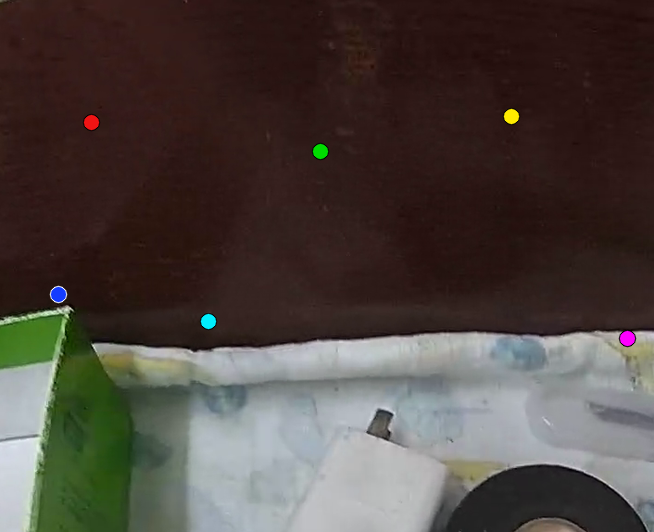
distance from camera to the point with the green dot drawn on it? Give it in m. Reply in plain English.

The estimated depth of the point with the green dot drawn on it from the camera is 0.163m.

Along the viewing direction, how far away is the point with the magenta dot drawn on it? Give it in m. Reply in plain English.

The point with the magenta dot drawn on it appears at a camera distance of 0.207m.

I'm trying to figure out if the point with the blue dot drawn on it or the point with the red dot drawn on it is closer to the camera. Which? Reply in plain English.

Between the point with the blue dot drawn on it and the point with the red dot drawn on it, the one closer to the camera is the point with the red dot drawn on it.

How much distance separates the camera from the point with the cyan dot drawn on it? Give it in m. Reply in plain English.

The z-distance from the camera to the point with the cyan dot drawn on it is 0.206m.

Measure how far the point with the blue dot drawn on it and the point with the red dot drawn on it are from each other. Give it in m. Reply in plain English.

The estimated distance from the point with the red dot drawn on it to the point with the blue dot drawn on it is 0.071m.

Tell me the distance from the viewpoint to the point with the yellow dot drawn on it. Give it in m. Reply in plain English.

The distance between the lens and the point with the yellow dot drawn on it is 0.154m.

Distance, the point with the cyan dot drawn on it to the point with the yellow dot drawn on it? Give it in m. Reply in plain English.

From the point with the cyan dot drawn on it to the point with the yellow dot drawn on it it is 0.124m.

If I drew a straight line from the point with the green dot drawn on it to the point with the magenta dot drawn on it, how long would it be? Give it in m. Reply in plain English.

The point with the green dot drawn on it and the point with the magenta dot drawn on it are 0.143m apart.

